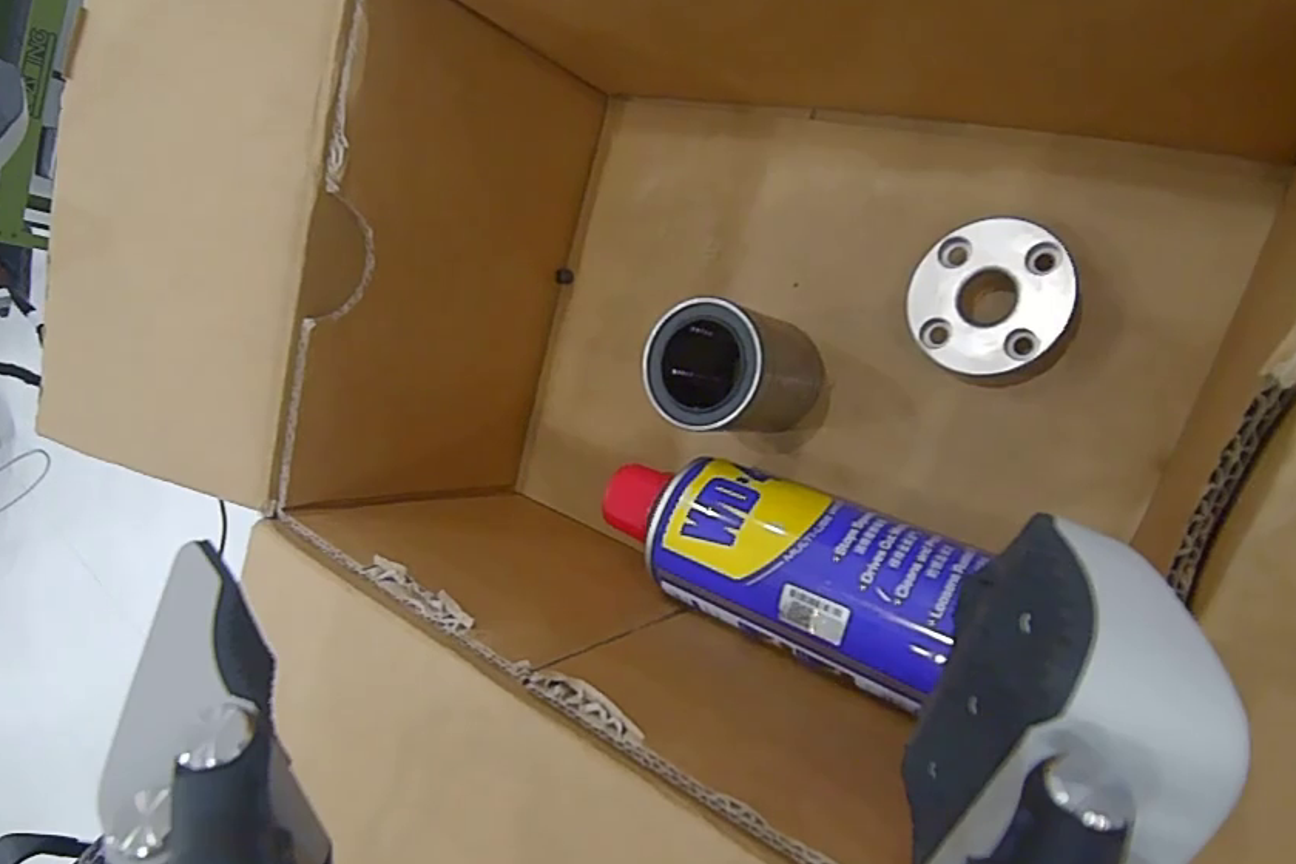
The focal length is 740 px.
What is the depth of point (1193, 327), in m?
0.250
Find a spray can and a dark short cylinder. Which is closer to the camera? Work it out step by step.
Spray can: pixel (798, 568), depth ≈ 27.7 cm
Dark short cylinder: pixel (695, 381), depth ≈ 30.8 cm
Comparison: 27.7 < 30.8
Closer to the camera: spray can
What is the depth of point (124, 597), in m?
2.117
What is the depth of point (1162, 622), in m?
0.078
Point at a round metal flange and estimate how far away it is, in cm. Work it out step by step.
Location: (989, 301)
Opposite edges: (907, 297), (1077, 297)
Span in pixels = 1077 − 907 = 170 px
Actual span ≈ 5.9 cm
Depth = focal length × actual span / span in pixels = 740 × 5.9 / 170 = 25.7 cm
